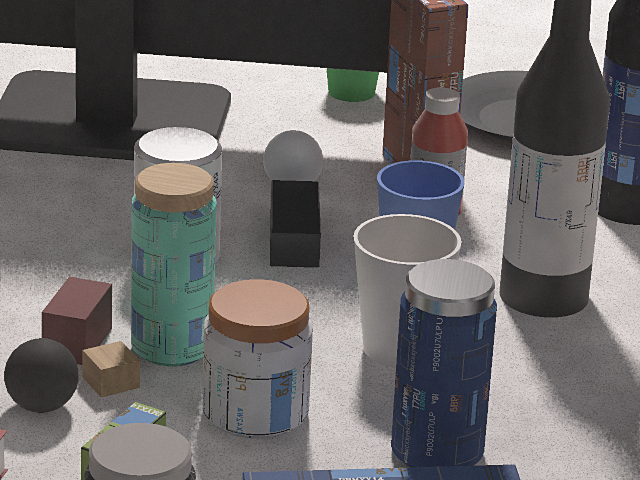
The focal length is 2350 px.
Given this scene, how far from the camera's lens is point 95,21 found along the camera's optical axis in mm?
2195

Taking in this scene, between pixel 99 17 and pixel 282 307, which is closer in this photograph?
pixel 282 307

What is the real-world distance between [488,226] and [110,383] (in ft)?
1.450

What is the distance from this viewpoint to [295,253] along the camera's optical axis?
6.625 feet

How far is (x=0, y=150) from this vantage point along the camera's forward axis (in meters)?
2.206

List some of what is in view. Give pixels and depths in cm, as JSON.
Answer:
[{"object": "jar", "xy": [172, 262], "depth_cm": 182.1}]

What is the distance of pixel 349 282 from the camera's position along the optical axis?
2006mm

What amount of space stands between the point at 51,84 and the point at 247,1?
0.241 m

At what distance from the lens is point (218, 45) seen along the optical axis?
2223 millimetres

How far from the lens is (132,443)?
1.492 metres

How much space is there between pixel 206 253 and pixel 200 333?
7.0cm

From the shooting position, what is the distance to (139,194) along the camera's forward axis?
181.3cm

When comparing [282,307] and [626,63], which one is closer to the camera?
[282,307]

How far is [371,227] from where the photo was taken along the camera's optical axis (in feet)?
6.200

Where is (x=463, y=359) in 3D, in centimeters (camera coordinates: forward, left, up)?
(169.8, -10.4, -8.6)

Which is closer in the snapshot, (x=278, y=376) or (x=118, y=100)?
(x=278, y=376)

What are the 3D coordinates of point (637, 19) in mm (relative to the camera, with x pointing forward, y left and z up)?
(2041, -275, 191)

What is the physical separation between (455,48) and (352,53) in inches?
5.35
